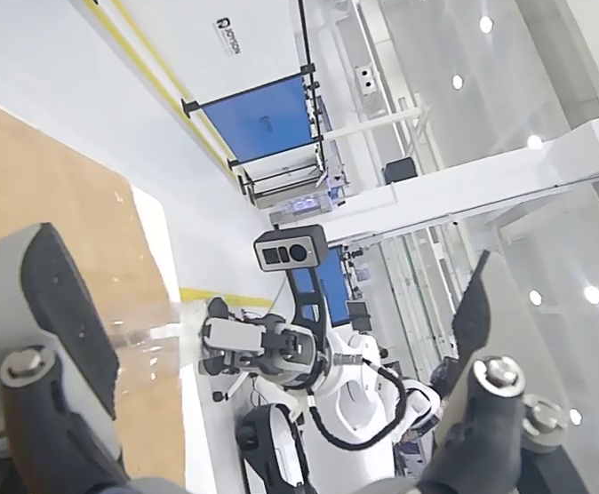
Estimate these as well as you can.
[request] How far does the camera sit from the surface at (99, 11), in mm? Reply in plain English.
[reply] The depth of the surface at (99, 11) is 2192 millimetres.
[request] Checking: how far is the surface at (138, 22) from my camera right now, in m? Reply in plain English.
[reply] Along the camera's viewing axis, the surface at (138, 22) is 2.44 metres out.
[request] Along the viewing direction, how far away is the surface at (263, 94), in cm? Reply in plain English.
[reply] Relative to the camera, the surface at (263, 94) sits at a depth of 348 centimetres.
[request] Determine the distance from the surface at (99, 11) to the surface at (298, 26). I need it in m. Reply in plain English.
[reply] The surface at (99, 11) and the surface at (298, 26) sit about 1.32 metres from each other.
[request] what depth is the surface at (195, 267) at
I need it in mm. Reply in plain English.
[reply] Looking through the camera, the surface at (195, 267) is about 2947 millimetres away.
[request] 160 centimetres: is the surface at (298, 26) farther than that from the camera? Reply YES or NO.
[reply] YES
